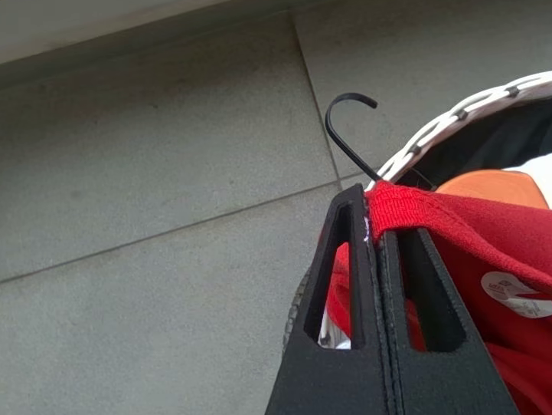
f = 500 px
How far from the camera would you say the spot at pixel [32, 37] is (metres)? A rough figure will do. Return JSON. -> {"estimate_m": 0.57}
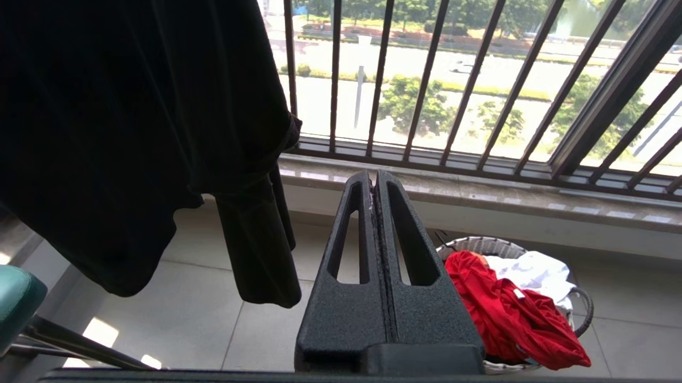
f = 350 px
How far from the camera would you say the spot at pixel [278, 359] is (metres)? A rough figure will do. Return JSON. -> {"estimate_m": 1.09}
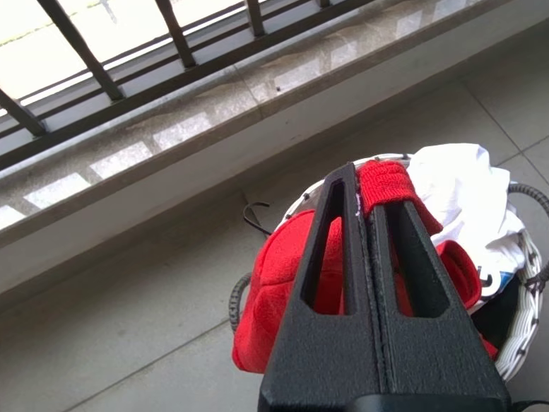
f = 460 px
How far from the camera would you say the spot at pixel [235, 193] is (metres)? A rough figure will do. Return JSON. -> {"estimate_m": 1.05}
